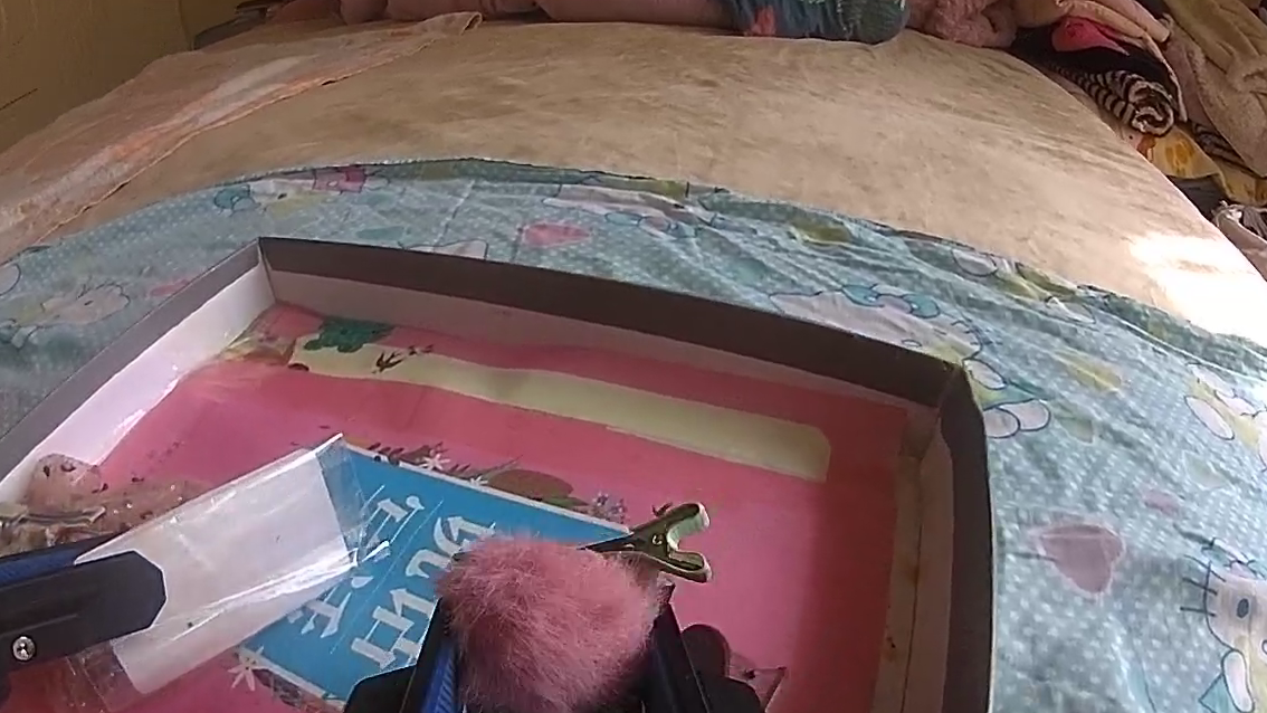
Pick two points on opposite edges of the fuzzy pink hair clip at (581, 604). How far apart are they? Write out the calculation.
Physical span ~ 2.8 cm
Edge pixels: (571, 544), (599, 710)
Span in pixels = sqrt((599 - 571)**2 + (710 - 544)**2) = 168 px
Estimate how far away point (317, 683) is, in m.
0.165
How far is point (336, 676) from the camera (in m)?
0.167
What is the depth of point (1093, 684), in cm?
14.2
